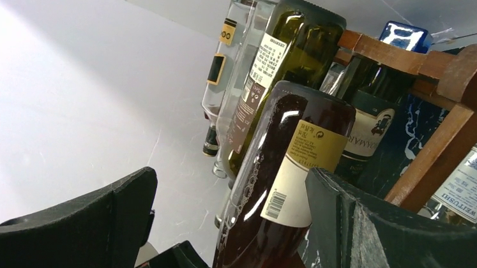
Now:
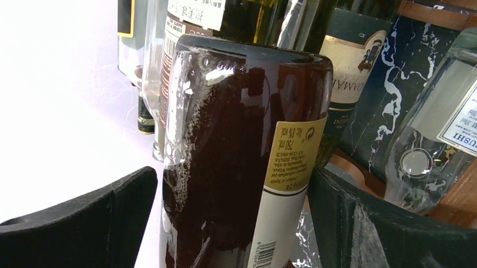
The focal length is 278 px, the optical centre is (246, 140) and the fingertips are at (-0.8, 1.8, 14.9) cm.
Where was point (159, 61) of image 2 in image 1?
[233, 104]
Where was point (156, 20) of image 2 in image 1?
[237, 77]
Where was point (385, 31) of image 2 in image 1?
[393, 110]
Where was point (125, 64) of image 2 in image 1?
[207, 102]
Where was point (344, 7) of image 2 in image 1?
[365, 89]
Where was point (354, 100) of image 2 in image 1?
[368, 154]
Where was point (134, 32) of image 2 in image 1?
[219, 82]
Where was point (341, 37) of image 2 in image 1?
[360, 108]
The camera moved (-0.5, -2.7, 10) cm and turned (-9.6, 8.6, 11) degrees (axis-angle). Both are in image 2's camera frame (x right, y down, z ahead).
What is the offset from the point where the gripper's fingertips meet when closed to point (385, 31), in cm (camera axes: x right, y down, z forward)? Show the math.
Same point in image 1: (393, 110)
Lens distortion: small
With the camera's turn undone = (393, 110) rotated by (9.6, -8.6, -11) degrees = (336, 42)
Disparity in x = 336 - 385 = -49 px
Pixels from centre = 336 - 246 = 90 px
Depth = (focal length · move right - pixels from centre · move ahead) / disparity = (278 · (-0.5) - 90 · 10) / (-49) = (-139 - 900) / (-49) = -1039 / (-49) = 21.2 cm
Right of the camera = (x - centre x) · depth / focal length = (385 - 246) · 21.2 / 278 = 10.6 cm
Down from the camera = (y - centre y) · depth / focal length = (31 - 140) · 21.2 / 278 = -8.3 cm
Offset = (right, down, depth) - fingertips = (10.6, -8.3, 21.2) - (-0.8, 1.8, 14.9) = (11.4, -10.1, 6.3) cm
Is that point where the fingertips would close? no
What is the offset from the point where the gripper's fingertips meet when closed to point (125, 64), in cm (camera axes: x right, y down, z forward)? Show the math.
Same point in image 1: (207, 102)
Lens distortion: small
With the camera's turn undone = (207, 102) rotated by (9.6, -8.6, -11) degrees = (149, 64)
Disparity in x = 149 - 125 = 24 px
Pixels from centre = 149 - 246 = -97 px
Depth = (focal length · move right - pixels from centre · move ahead) / disparity = (278 · (-0.5) - (-97) · 10) / 24 = (-139 - (-970)) / 24 = 831 / 24 = 34.6 cm
Right of the camera = (x - centre x) · depth / focal length = (125 - 246) · 34.6 / 278 = -15.1 cm
Down from the camera = (y - centre y) · depth / focal length = (64 - 140) · 34.6 / 278 = -9.5 cm
Offset = (right, down, depth) - fingertips = (-15.1, -9.5, 34.6) - (-0.8, 1.8, 14.9) = (-14.3, -11.3, 19.7) cm
Is that point where the fingertips would close? no
